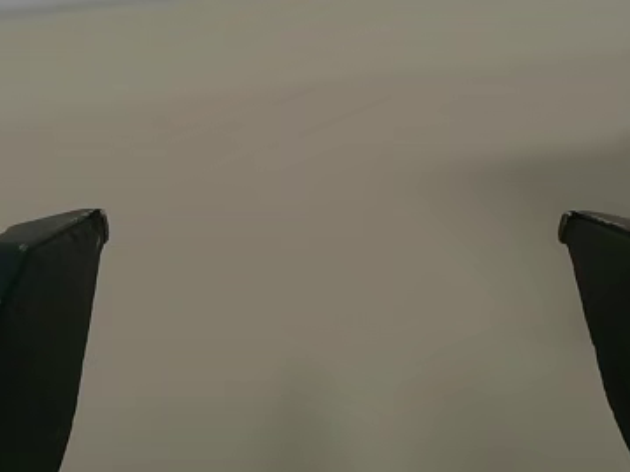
### What's the camera depth reading for the spot at pixel 81,332?
9.0 cm

### Estimate the camera's range to the spot at pixel 53,409.
8.0 cm

### Looking at this photo, what's the depth of the spot at pixel 615,371?
9.0 cm

